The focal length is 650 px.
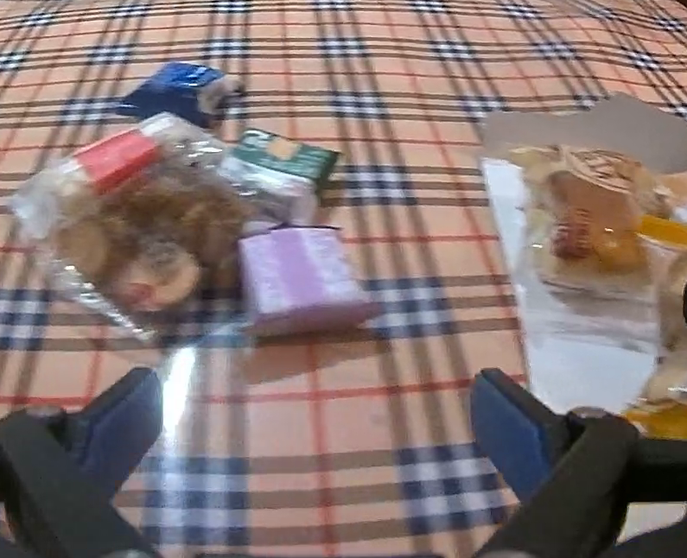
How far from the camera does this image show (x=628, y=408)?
25.5 centimetres

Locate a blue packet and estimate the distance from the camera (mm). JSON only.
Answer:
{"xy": [179, 90], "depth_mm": 400}

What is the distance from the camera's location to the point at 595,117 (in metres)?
0.40

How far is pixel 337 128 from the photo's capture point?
0.43 metres

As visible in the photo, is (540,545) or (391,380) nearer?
(540,545)

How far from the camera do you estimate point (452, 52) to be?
0.53 metres

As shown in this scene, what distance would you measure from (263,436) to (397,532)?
6.7 cm

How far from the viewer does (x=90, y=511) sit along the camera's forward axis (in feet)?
0.23

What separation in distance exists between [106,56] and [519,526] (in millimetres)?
523

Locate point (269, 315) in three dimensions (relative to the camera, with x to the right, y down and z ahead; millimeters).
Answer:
(-32, 16, 279)

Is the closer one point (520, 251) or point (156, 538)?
point (156, 538)

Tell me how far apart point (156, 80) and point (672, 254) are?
33.2 cm

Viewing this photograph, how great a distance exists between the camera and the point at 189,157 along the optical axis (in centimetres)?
33.6

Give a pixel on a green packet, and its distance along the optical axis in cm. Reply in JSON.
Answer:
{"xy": [284, 160], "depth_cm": 35.6}

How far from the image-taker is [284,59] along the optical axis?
49.8 centimetres

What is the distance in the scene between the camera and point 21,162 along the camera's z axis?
1.235 feet

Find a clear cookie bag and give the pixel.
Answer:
(142,237)

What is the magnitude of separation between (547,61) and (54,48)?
43.7 centimetres

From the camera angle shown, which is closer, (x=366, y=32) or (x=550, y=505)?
(x=550, y=505)

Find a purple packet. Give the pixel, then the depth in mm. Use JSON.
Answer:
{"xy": [301, 275], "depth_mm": 294}

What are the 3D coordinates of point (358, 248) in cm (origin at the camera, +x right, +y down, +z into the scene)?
(0.8, -1.6, 34.2)
